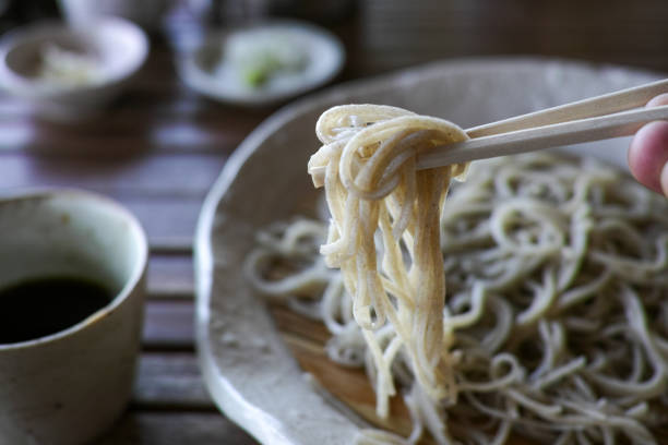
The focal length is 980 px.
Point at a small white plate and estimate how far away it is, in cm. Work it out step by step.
Location: (277, 88)
Edges: (179, 73), (343, 53)
Apparent span = √((343 - 179)² + (73 - 53)²) = 165 px
Physical span ≈ 10.1 cm
Depth = focal length × physical span / apparent span = 980 × 10.1 / 165 = 60.0 cm
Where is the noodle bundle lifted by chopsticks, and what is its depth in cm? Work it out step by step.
Location: (401, 223)
Edges: (368, 105), (429, 395)
Apparent span = √((429 - 368)² + (395 - 105)²) = 296 px
Physical span ≈ 9.9 cm
Depth = focal length × physical span / apparent span = 980 × 9.9 / 296 = 32.8 cm
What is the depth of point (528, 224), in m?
0.423
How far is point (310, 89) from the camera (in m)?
0.574
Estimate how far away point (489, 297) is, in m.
0.395
